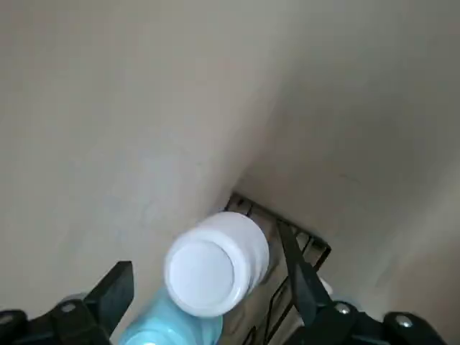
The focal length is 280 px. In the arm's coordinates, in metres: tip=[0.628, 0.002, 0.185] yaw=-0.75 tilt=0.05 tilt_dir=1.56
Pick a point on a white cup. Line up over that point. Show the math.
White cup: pixel (215, 263)
Going straight down, the gripper lands at: (220, 252)
Error right in the picture ≈ -0.002 m
Error up in the picture ≈ -0.006 m
Picture right, in the arm's axes = (cos(yaw), sin(yaw)) = (cos(-0.75), sin(-0.75)) = (0.732, -0.682)
Picture up, in the arm's axes = (-sin(yaw), cos(yaw)) = (0.682, 0.732)
Move = error right × picture right + error up × picture up = -0.002 × (0.732, -0.682) + (-0.006) × (0.682, 0.732) = (-0.006, -0.003) m
Goal = tip + move = (0.628, 0.002) + (-0.006, -0.003) = (0.622, -0.001) m
Distance to move = √((-0.006)² + (-0.003)²) = 0.007 m
Already lined up (within 0.02 m)? 0.007 < 0.02, so yes
